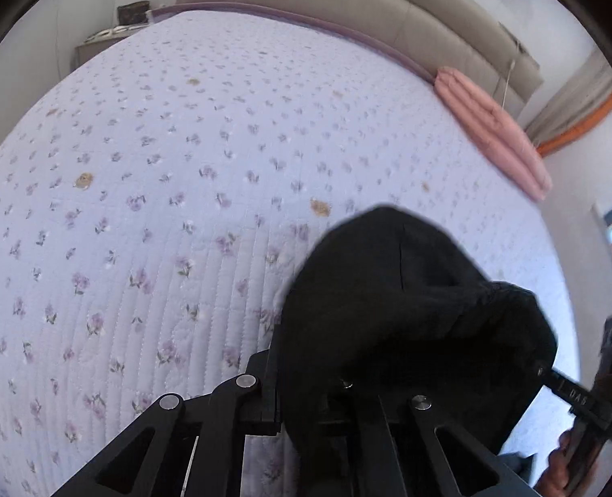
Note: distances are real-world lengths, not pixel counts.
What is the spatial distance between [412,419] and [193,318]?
0.122 m

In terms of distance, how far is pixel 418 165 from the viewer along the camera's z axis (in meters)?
0.327

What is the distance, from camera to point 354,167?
0.842 ft

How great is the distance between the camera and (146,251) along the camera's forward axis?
0.449 feet

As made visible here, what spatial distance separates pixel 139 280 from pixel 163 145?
0.417 ft

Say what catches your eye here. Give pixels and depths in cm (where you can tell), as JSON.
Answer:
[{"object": "beige headboard", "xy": [423, 28]}, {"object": "pale lilac floral quilt", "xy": [180, 152], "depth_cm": 18.4}, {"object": "folded pink blanket", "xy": [492, 133], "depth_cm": 57.4}, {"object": "black garment", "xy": [403, 294]}, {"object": "nightstand", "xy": [99, 44]}]

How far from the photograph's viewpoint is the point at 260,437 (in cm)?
10.8

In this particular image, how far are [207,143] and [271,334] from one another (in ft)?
0.564

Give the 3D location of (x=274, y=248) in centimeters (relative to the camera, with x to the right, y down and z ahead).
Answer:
(-2.1, 0.0, 17.2)

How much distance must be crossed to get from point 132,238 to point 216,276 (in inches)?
2.57

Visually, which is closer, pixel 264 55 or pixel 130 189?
pixel 130 189

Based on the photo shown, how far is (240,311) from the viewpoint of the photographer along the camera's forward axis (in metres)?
0.142

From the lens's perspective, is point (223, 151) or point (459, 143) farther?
point (459, 143)

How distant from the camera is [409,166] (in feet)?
1.027

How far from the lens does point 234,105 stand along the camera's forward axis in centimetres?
24.4

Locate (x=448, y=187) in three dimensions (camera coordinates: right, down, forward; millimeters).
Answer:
(219, -98, 335)

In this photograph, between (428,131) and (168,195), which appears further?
(428,131)

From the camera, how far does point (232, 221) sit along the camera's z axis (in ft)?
0.558
